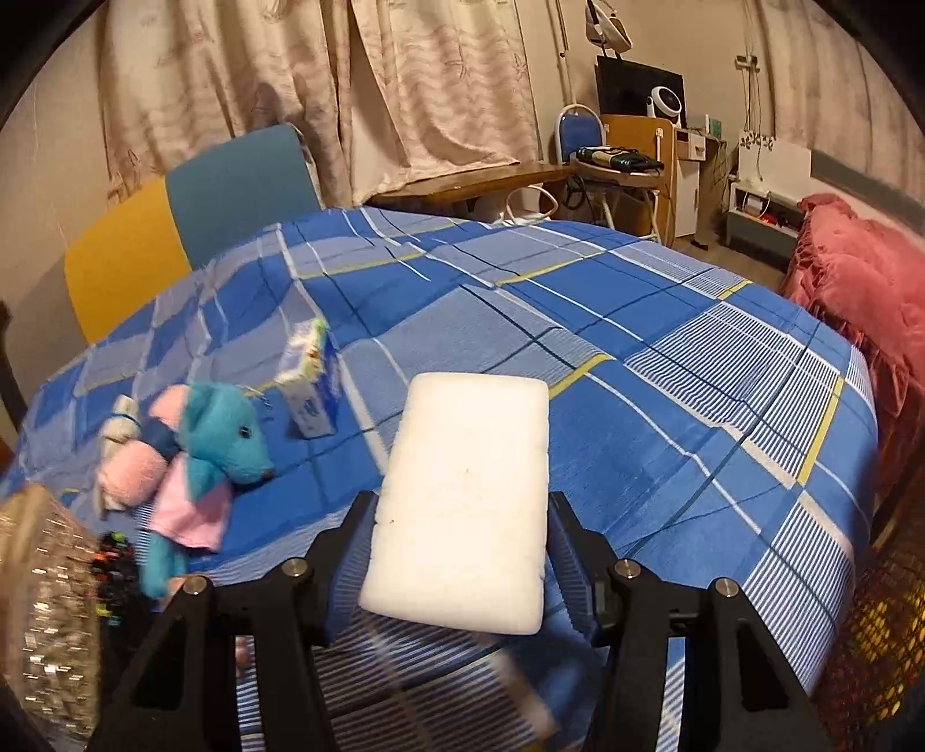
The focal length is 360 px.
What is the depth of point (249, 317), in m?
0.406
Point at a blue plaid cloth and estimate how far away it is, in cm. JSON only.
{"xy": [636, 359], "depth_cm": 23.1}
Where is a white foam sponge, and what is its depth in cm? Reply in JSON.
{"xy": [469, 492], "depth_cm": 11.3}
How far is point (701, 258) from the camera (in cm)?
154.9
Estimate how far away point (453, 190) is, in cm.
73.5
